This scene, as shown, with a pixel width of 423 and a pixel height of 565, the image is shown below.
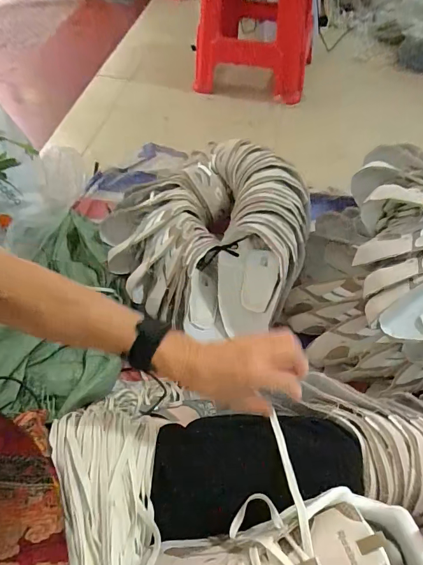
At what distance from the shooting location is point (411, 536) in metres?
0.327

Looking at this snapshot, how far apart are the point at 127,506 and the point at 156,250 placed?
21.75 inches

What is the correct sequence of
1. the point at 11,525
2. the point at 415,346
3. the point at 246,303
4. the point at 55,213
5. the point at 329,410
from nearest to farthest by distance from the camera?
the point at 11,525, the point at 329,410, the point at 415,346, the point at 246,303, the point at 55,213

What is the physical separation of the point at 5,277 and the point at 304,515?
0.335 metres

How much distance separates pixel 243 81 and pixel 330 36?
0.638 m

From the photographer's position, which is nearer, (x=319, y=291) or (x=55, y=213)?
(x=319, y=291)

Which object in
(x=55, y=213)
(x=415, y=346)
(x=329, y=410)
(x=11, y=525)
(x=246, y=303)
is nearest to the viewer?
(x=11, y=525)

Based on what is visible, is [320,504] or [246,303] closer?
[320,504]

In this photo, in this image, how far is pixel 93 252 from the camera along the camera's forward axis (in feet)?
2.981

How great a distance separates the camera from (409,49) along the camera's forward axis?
155.7 centimetres

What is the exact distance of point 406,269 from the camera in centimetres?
60.4

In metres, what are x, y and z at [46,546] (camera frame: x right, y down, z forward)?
(-0.125, 0.202, 0.279)

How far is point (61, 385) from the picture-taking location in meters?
0.719

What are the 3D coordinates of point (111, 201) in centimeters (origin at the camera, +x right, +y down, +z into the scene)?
(-26.8, -20.9, 109.5)

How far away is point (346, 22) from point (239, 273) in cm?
145.9

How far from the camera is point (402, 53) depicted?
1.596 m

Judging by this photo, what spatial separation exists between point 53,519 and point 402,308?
629 millimetres

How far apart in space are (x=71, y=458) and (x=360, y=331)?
0.550m

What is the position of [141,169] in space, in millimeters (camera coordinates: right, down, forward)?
(-201, -319, 1185)

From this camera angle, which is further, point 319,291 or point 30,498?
point 319,291

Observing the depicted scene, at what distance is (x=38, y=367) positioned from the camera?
0.734m

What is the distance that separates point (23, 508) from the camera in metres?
0.279

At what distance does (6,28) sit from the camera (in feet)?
5.793
